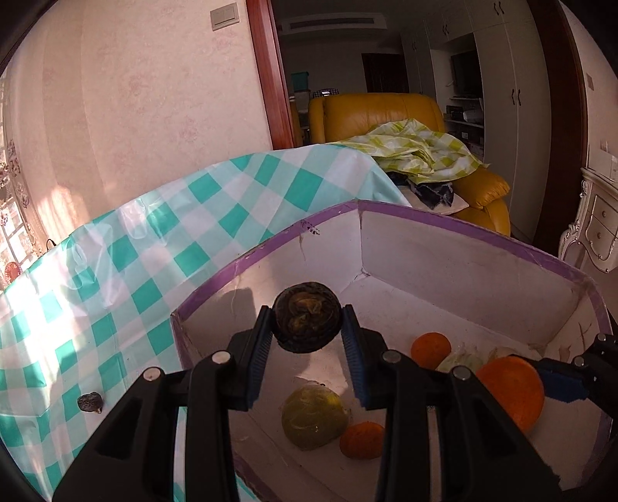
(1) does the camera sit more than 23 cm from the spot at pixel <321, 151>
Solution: yes
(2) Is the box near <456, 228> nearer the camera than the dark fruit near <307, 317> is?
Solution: no
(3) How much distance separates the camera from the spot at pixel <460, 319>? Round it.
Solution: roughly 24 cm
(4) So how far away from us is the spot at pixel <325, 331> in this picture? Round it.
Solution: roughly 11 cm
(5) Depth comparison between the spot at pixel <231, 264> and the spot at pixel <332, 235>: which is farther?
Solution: the spot at pixel <332, 235>
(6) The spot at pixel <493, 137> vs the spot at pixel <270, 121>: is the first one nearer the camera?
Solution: no
